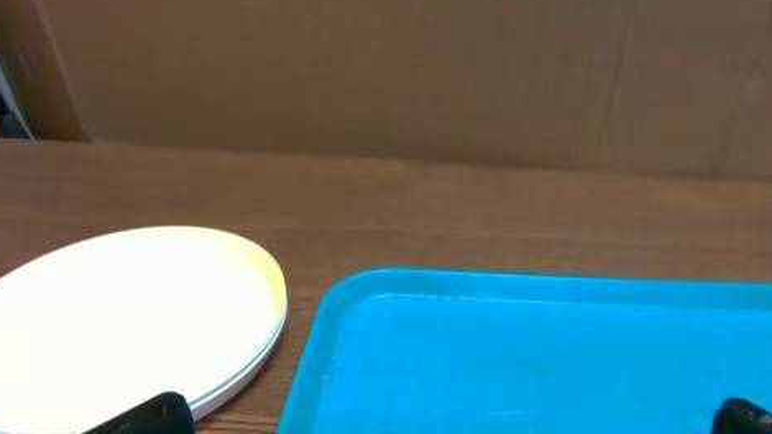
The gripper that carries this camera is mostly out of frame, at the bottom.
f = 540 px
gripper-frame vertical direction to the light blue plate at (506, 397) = down
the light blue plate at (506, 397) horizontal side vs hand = right
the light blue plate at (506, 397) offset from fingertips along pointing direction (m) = 0.168
